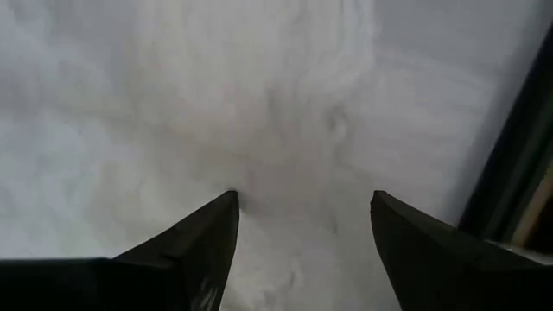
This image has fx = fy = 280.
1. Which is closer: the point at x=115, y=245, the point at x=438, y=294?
It looks like the point at x=438, y=294 is nearer.
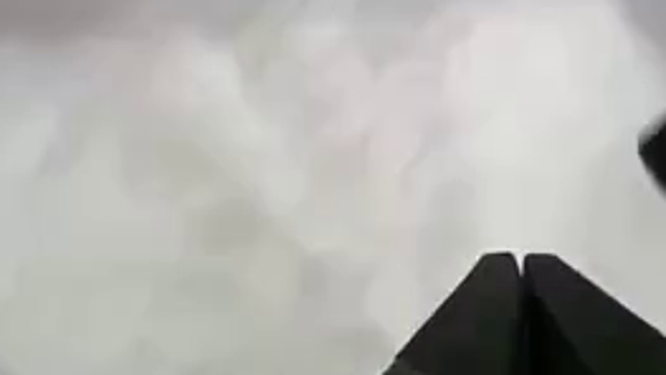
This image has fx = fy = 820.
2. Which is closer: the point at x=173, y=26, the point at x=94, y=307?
It looks like the point at x=94, y=307 is nearer.
